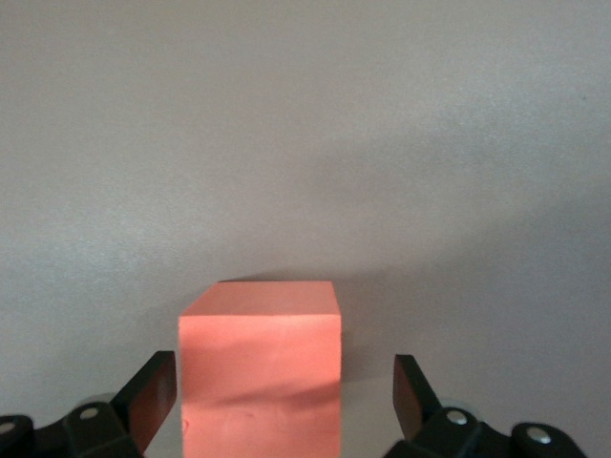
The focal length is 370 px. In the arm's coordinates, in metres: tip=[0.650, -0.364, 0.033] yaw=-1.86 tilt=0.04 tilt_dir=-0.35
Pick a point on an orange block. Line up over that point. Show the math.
Orange block: at (261, 354)
Going straight down, the gripper lands at: (285, 372)
Gap right in the picture ~ -0.007 m
Gap up in the picture ~ 0.017 m
Picture right, in the arm's axes = (cos(yaw), sin(yaw)) = (cos(-1.86), sin(-1.86)) = (-0.285, -0.958)
Picture up, in the arm's axes = (-sin(yaw), cos(yaw)) = (0.958, -0.285)
Move = gap right * picture right + gap up * picture up = -0.007 * (-0.285, -0.958) + 0.017 * (0.958, -0.285) = (0.018, 0.002) m
Goal = tip + move = (0.650, -0.364) + (0.018, 0.002) = (0.668, -0.362) m
Distance to move = sqrt(0.018**2 + 0.002**2) = 0.018 m
Lined up already (within 0.02 m)? 0.018 < 0.02, so yes
